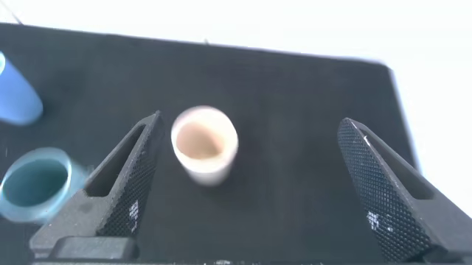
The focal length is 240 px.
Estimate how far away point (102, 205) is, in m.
0.08
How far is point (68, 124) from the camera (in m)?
0.41
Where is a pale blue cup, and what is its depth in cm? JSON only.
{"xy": [20, 101], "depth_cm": 37.2}
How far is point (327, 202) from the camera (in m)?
0.37
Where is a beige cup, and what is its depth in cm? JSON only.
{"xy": [203, 135], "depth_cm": 34.6}
